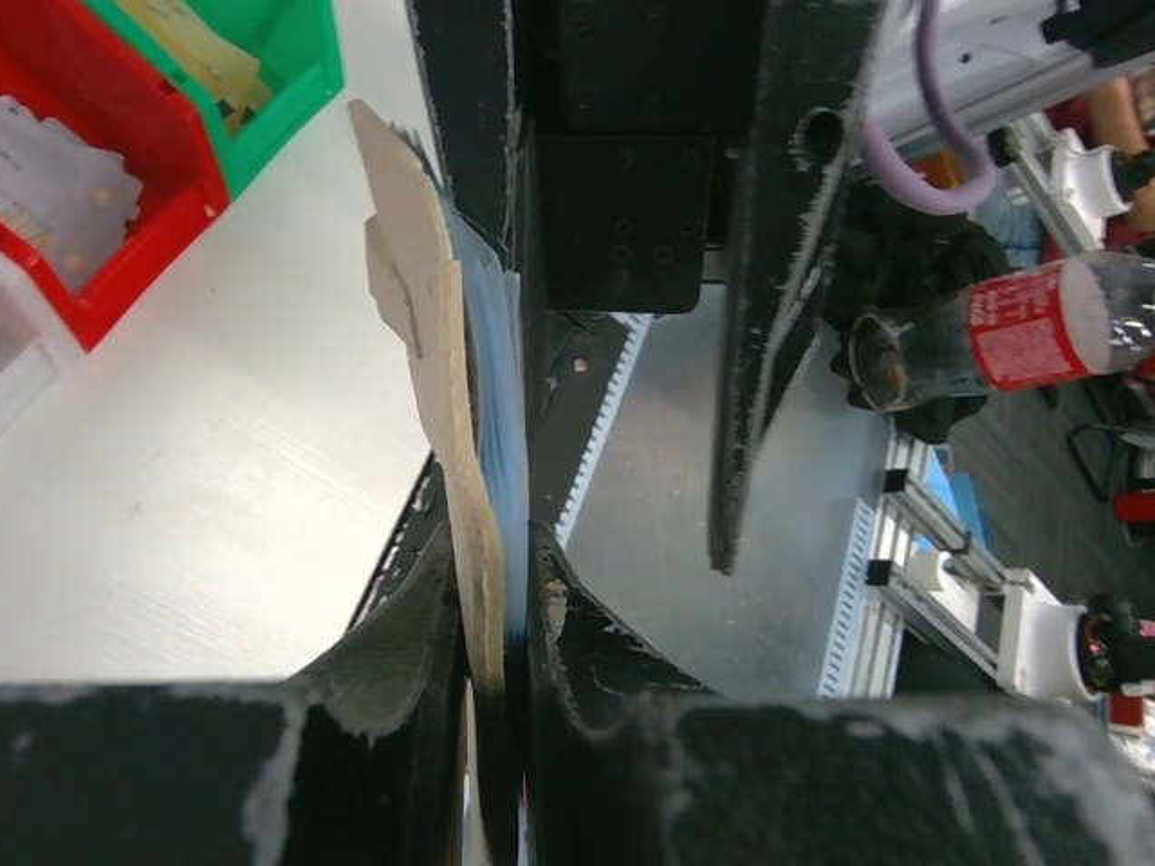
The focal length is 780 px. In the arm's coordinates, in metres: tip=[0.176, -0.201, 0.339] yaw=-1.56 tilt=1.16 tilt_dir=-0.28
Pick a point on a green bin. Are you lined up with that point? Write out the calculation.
Green bin: pixel (298, 55)
Where the gripper would land if it went straight down: (157, 569)
Error right in the picture ≈ 0.050 m
Error up in the picture ≈ 0.312 m
Picture right, in the arm's axes = (cos(yaw), sin(yaw)) = (cos(-1.56), sin(-1.56)) = (0.011, -1.000)
Picture up, in the arm's axes = (-sin(yaw), cos(yaw)) = (1.000, 0.011)
Move = error right × picture right + error up × picture up = 0.050 × (0.011, -1.000) + 0.312 × (1.000, 0.011) = (0.313, -0.047) m
Target = tip + move = (0.176, -0.201) + (0.313, -0.047) = (0.489, -0.248) m
Length of the move = √(0.313² + (-0.047)²) = 0.317 m
Lined up (within 0.02 m)? 0.317 ≥ 0.02, so no
